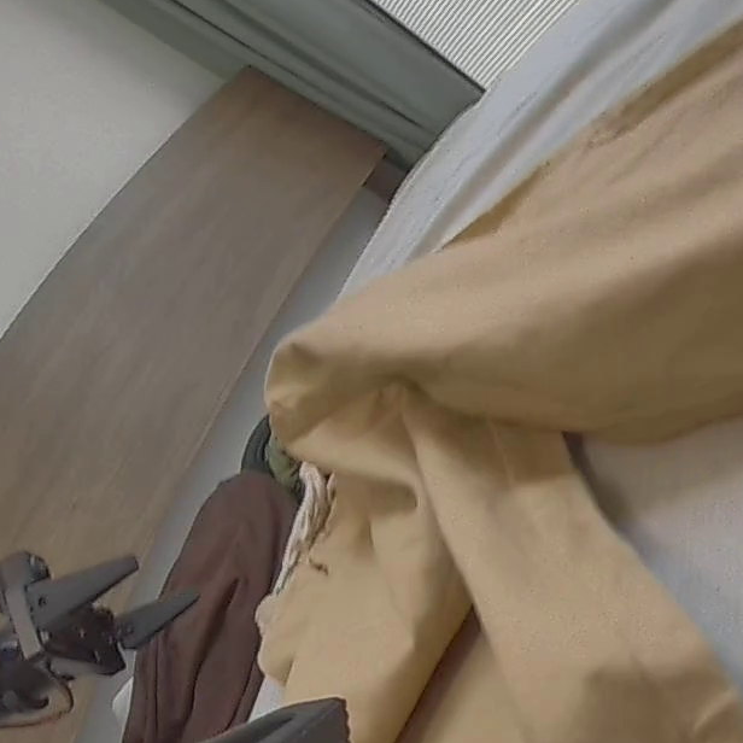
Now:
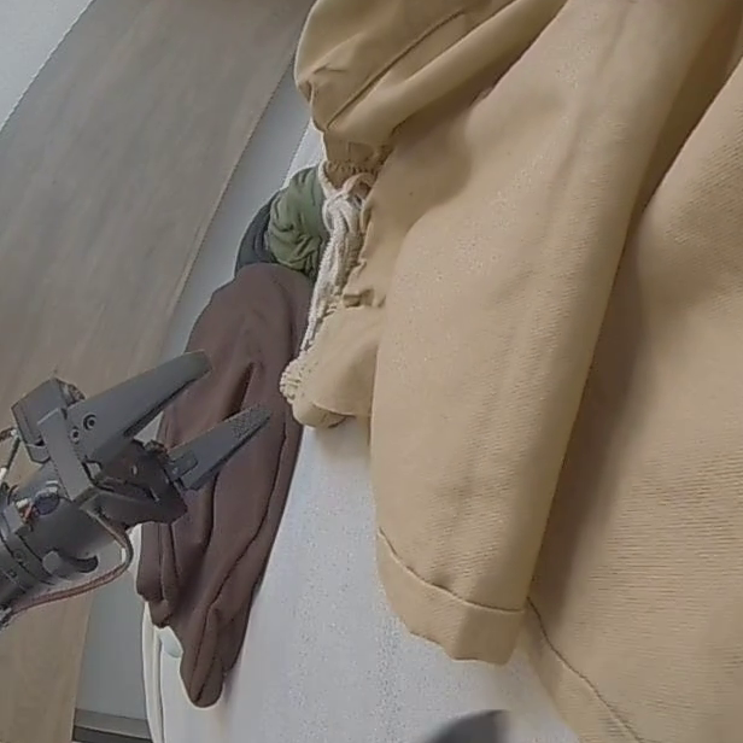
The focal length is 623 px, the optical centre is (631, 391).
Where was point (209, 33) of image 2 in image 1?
[253, 203]
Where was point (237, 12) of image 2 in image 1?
[280, 186]
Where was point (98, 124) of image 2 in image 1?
[142, 279]
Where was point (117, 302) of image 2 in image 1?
[139, 449]
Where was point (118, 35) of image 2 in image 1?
[170, 195]
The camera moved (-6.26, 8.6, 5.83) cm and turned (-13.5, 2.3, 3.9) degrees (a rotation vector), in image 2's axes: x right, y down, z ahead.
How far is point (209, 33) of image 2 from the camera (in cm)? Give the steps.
Same point in image 1: (253, 203)
Lens distortion: too large to triangulate
Depth ≈ 90.6 cm
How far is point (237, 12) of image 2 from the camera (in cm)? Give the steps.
Same point in image 1: (280, 186)
Lens distortion: too large to triangulate
Depth ≈ 94.0 cm
